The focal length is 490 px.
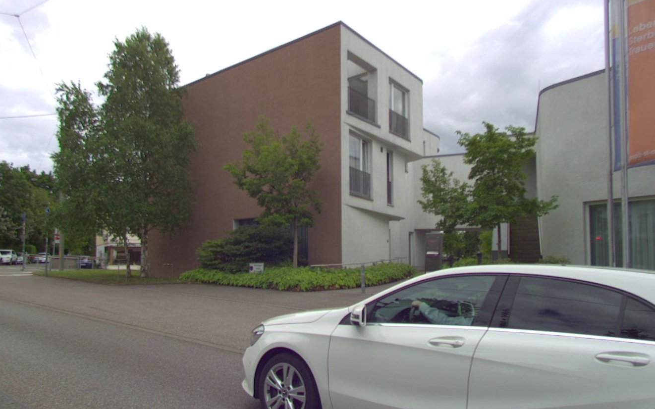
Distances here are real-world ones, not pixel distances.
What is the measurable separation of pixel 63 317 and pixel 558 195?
52.9 ft

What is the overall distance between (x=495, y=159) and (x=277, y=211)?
7600 mm

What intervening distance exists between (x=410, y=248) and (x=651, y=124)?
24.9 meters

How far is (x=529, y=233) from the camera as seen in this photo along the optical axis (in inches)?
877

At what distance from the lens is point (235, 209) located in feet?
75.2

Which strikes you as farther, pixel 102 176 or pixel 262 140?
pixel 102 176

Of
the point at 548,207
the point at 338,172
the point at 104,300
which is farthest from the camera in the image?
the point at 338,172

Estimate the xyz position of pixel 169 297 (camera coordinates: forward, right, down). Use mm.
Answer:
(15522, -5087, 2910)

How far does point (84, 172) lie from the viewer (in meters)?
19.9

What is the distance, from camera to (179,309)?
41.5ft

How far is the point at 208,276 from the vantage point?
1939 cm

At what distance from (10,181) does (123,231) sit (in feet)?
139

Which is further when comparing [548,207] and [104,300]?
[548,207]

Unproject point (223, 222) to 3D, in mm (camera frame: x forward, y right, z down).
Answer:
(23390, -4985, 819)

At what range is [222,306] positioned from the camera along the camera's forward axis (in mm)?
13468

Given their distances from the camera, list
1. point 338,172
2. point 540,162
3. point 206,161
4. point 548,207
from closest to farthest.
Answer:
point 548,207
point 338,172
point 540,162
point 206,161

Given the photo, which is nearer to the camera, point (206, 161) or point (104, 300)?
point (104, 300)

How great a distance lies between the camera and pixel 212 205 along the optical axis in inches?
949

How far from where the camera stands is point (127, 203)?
19732mm

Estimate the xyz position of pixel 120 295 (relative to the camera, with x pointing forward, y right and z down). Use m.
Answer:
(16.13, -6.97, 2.96)

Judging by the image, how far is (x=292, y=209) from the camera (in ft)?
58.0

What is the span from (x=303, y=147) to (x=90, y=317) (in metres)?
9.29

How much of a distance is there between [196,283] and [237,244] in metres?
2.44
